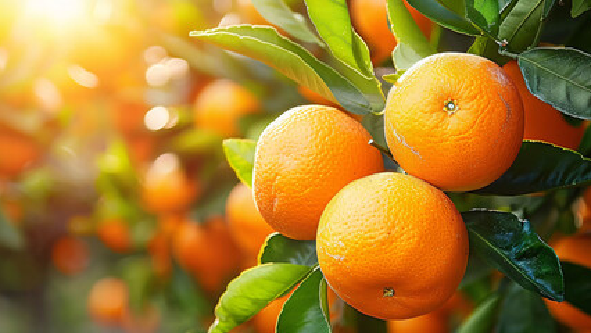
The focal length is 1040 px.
Input: What is the maximum extent of the green leaf at <290, 63>?
[a] 10 centimetres
[b] 16 centimetres
[c] 24 centimetres
Output: a
Input: how wide the orange fruit cluster at <389, 208> is?
[a] 19 centimetres
[b] 12 centimetres
[c] 5 centimetres
[d] 7 centimetres
Output: b
Input: Is the orange at <391, 246> small enough across to fit a 3 centimetres opening?
[a] Yes
[b] No
Output: b
